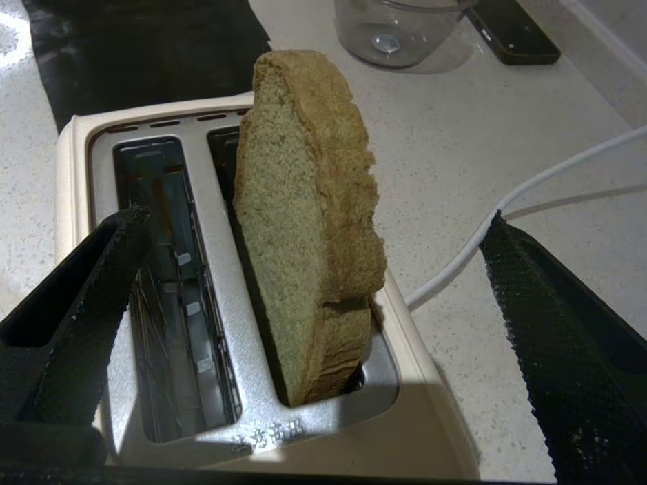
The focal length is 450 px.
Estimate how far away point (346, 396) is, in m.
0.147
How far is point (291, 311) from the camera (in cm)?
13.8
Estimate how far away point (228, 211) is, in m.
0.195
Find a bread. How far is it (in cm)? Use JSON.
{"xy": [307, 195], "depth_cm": 11.7}
